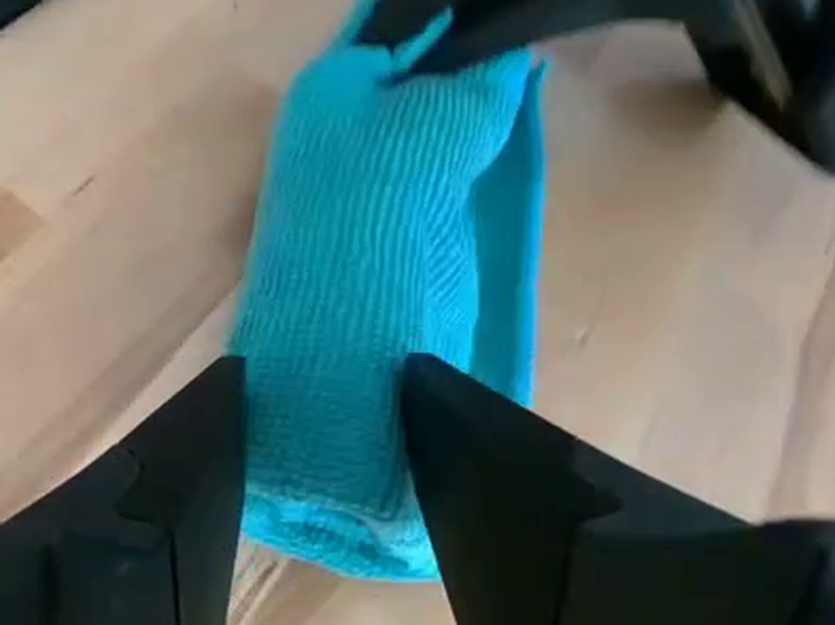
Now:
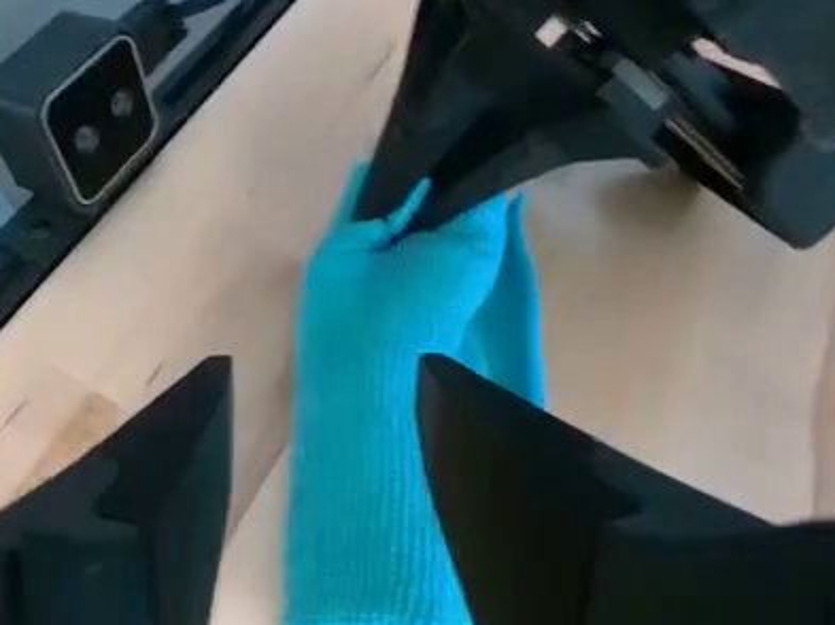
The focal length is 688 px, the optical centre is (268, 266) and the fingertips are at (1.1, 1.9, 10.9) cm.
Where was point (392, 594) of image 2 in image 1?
[344, 465]
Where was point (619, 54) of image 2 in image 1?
out of view
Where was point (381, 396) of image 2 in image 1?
[363, 236]
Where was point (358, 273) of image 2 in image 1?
[356, 96]
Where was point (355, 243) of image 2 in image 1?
[355, 67]
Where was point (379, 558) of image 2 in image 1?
[335, 430]
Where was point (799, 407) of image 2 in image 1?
[788, 343]
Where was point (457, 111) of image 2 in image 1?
out of view
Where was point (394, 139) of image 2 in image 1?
out of view
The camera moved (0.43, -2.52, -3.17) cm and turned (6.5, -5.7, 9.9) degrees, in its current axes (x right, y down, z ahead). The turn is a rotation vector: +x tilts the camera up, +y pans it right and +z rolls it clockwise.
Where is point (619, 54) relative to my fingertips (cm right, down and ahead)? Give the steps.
Match in image 1: out of view, so can't triangulate
Estimated depth ~ 16.0 cm
Right of the camera = (x - centre x) * depth / focal length = (619 - 268) * 16.0 / 688 = 8.2 cm
Down from the camera = (y - centre y) * depth / focal length = (54 - 266) * 16.0 / 688 = -4.9 cm
Offset = (right, down, depth) - fingertips = (8.2, -4.9, 16.0) - (1.1, 1.9, 10.9) = (7.1, -6.8, 5.1) cm
Would closing now pinch that exact spot? no
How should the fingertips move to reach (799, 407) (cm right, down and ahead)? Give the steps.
Match in image 1: (788, 343)
Lens distortion: small
Corrected for the turn = (788, 343) rotated by (-6.5, 5.7, -9.9) degrees = (926, 326)
Shift in x = 926 - 799 = 127 px
Pixels from centre = 926 - 268 = 658 px
Depth = (focal length * move right - pixels from centre * move ahead) / shift = (688 * 0.43 - 658 * (-3.17)) / 127 = (295.84 - (-2085.86)) / 127 = 2381.7 / 127 = 18.8 cm
Right of the camera ~ 14.7 cm
Down from the camera ~ 3.9 cm
Offset = (right, down, depth) - fingertips = (14.7, 3.9, 18.8) - (1.1, 1.9, 10.9) = (13.6, 2.0, 7.9) cm
Would closing now pinch that exact spot? no
